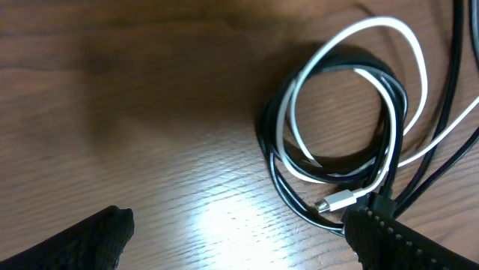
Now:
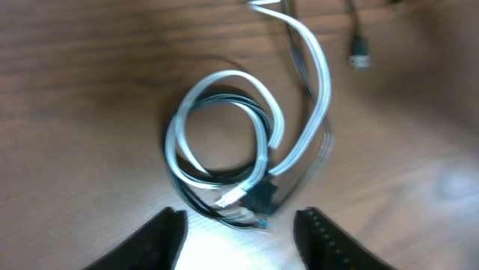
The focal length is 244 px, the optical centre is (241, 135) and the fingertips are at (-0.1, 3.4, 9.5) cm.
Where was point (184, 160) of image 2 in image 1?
[290, 146]
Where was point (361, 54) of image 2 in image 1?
out of view
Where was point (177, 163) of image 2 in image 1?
[282, 150]
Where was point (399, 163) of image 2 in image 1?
out of view
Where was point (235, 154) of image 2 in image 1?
[352, 138]
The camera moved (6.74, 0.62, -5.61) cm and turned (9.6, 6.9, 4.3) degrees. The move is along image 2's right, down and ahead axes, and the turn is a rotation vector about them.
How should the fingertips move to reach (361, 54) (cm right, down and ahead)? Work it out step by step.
Match in image 1: out of view, so can't triangulate
Depth ≈ 27.0 cm
Right of the camera = (x - centre x) × depth / focal length = (361 - 241) × 27.0 / 244 = 13.3 cm
Down from the camera = (y - centre y) × depth / focal length = (54 - 135) × 27.0 / 244 = -9.0 cm
Offset = (right, down, depth) - fingertips = (13.3, -9.0, 27.0) - (-0.1, 3.4, 9.5) = (13.4, -12.4, 17.5) cm
Between the fingers? no
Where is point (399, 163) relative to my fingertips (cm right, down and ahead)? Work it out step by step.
Match in image 1: out of view, so can't triangulate
Depth ≈ 28.2 cm
Right of the camera ≈ 18.4 cm
Down from the camera ≈ 3.3 cm
Offset = (right, down, depth) - fingertips = (18.4, 3.3, 28.2) - (-0.1, 3.4, 9.5) = (18.5, -0.1, 18.7) cm
Between the fingers? no
